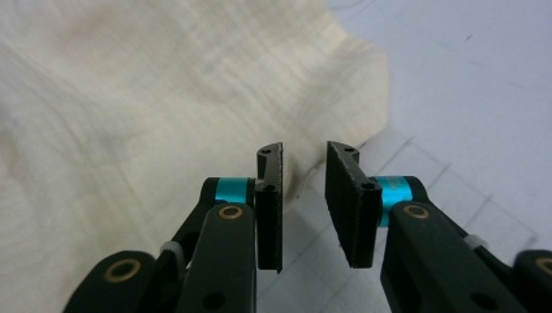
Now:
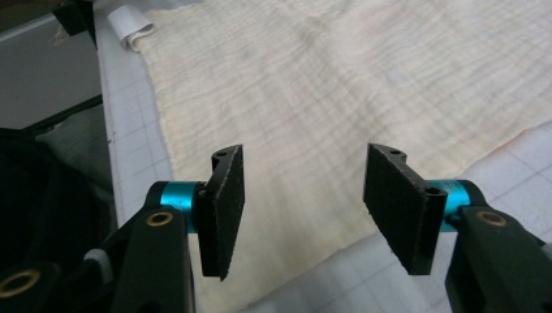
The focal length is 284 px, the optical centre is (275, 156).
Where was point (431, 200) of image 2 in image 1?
on the gripper
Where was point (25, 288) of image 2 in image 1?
on the gripper
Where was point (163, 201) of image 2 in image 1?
on the gripper
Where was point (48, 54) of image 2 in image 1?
out of view
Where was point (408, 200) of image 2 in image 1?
on the gripper
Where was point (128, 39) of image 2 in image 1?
out of view
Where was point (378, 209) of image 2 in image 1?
on the gripper
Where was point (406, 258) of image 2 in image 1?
on the gripper
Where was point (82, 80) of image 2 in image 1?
out of view
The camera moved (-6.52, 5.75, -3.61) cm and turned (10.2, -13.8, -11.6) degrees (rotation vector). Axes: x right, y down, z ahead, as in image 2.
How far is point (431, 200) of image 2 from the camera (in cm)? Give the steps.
Match in image 1: it moves with the camera, so can't triangulate
Estimated depth ~ 6.6 cm
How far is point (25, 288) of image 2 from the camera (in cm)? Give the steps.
Match in image 1: it moves with the camera, so can't triangulate
Estimated depth ~ 5.0 cm
